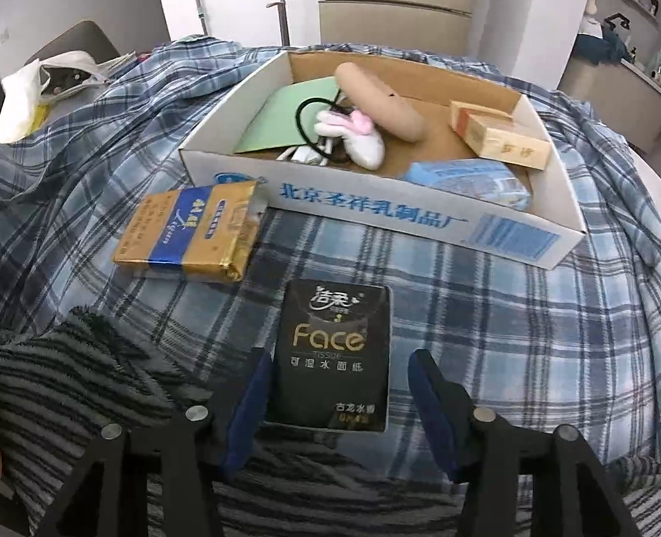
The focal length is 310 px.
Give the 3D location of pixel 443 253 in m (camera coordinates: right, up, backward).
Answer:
(0.065, 0.009, -0.167)

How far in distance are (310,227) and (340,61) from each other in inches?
7.51

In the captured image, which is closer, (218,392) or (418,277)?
(218,392)

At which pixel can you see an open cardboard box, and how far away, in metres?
(387,215), 0.161 metres

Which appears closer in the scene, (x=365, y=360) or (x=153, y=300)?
(x=365, y=360)

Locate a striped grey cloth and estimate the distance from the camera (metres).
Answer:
(90, 391), 0.094 metres

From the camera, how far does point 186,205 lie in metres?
0.157

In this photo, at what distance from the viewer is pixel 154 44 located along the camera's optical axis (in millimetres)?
2011

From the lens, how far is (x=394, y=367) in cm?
13.5

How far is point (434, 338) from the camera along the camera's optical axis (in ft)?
0.463

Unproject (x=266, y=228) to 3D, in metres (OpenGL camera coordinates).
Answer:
(-0.038, 0.024, -0.178)

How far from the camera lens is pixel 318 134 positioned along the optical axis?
7.29 inches

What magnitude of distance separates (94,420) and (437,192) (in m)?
0.187

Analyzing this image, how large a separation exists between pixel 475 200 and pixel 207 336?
0.490 ft

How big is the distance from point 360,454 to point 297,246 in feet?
0.371

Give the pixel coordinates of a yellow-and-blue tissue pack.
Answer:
[189, 230]

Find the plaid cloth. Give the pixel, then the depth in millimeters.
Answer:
(511,322), 143 millimeters

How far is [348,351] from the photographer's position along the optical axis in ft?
0.367

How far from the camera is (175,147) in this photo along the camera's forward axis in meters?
0.227

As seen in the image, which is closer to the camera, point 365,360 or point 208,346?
point 365,360

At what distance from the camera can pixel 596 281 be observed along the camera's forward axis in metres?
0.154
